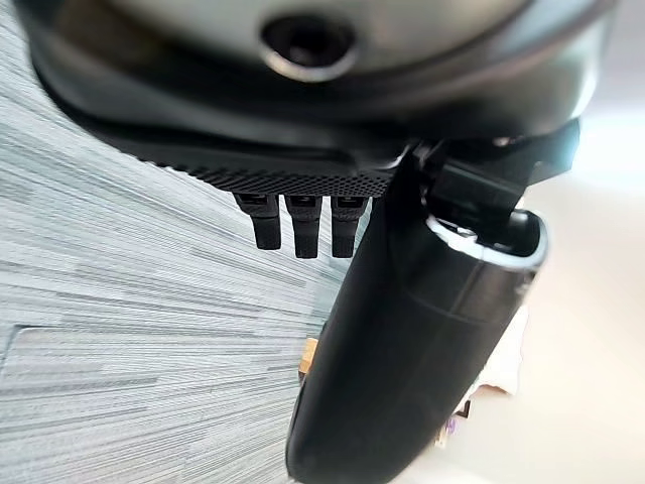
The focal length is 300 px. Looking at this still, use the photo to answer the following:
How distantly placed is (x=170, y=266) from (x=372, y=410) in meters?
0.82

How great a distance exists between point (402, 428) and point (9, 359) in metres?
0.76

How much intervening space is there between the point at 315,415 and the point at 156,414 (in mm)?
934

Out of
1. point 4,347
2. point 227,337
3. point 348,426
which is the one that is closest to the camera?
point 348,426

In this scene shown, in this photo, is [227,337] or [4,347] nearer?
[4,347]

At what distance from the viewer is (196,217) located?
80.0 cm

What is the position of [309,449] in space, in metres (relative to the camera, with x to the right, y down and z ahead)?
(-0.006, 0.045, 0.070)

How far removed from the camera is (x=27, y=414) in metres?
0.56

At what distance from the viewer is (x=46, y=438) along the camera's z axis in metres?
0.59

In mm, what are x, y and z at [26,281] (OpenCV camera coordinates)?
(-548, 49, 535)

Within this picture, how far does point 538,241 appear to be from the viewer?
0.06m

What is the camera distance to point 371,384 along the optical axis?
0.197 ft

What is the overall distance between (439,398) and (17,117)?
2.422 feet

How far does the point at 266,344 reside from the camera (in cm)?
111.5

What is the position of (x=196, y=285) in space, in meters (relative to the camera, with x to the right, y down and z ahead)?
(-0.383, 0.087, 0.831)

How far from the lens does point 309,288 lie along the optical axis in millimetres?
1302

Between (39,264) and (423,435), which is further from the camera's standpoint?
(39,264)

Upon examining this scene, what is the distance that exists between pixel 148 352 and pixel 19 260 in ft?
1.09

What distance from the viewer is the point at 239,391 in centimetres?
103.0

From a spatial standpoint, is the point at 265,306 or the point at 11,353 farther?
the point at 265,306

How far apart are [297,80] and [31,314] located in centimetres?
75.2

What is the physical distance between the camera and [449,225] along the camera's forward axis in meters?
0.06

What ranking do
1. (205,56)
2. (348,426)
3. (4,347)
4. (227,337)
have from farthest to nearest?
1. (227,337)
2. (4,347)
3. (348,426)
4. (205,56)
